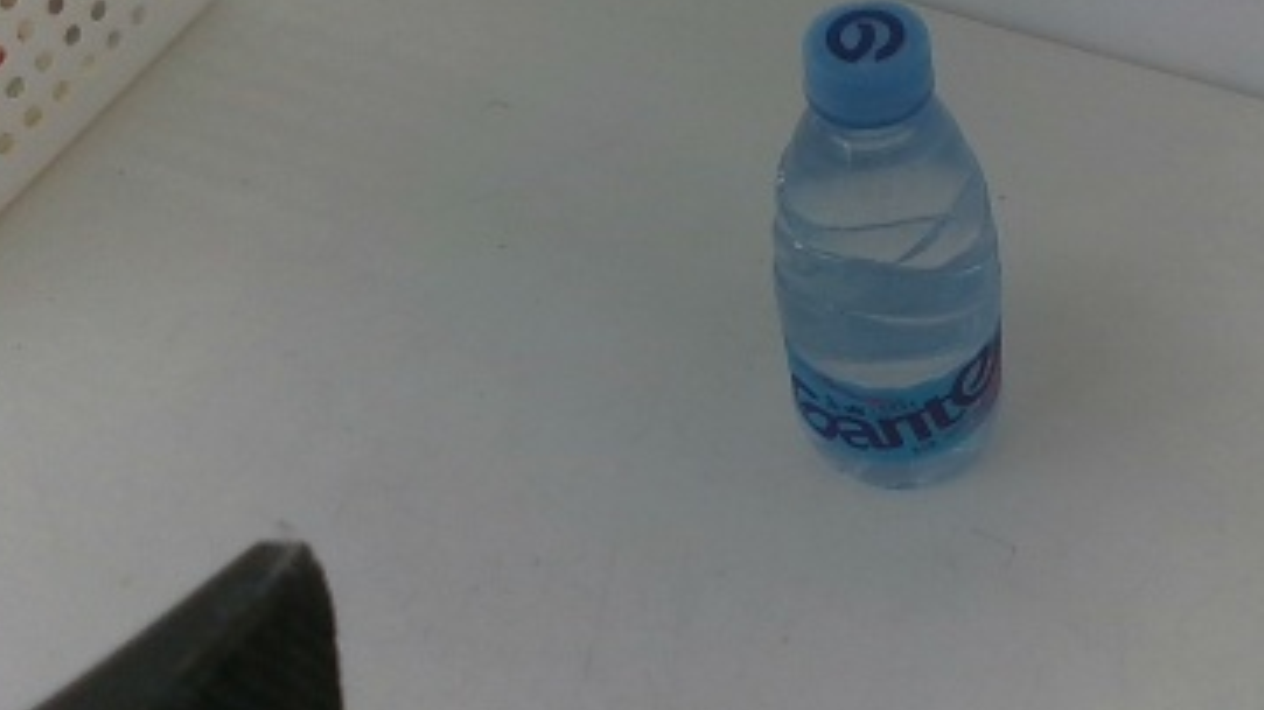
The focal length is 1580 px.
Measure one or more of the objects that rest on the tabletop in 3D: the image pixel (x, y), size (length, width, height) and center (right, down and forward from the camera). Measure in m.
clear plastic water bottle: [887, 281], [0.052, 0.043, 0.166], [0.070, -0.013, 0.424] m

